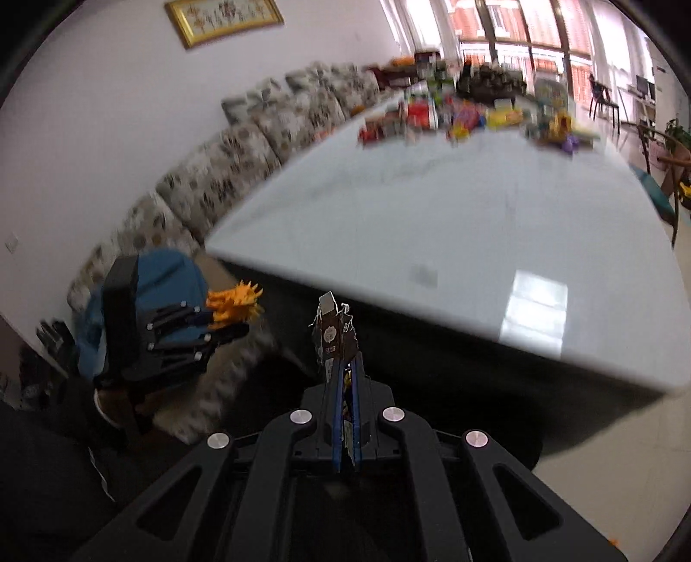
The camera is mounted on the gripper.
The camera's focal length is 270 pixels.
farther target (the spot at pixel <388, 419>, the spot at pixel <178, 182>) - the spot at pixel <178, 182>
farther target (the spot at pixel <275, 260>, the spot at pixel <208, 212>) - the spot at pixel <208, 212>
farther target (the spot at pixel <149, 241>, the spot at pixel <394, 124>) - the spot at pixel <149, 241>
the spot at pixel <437, 492> depth estimate - 4.8 centimetres
direct distance the spot at pixel <208, 212>–the spot at pixel <388, 419> - 148.1 centimetres
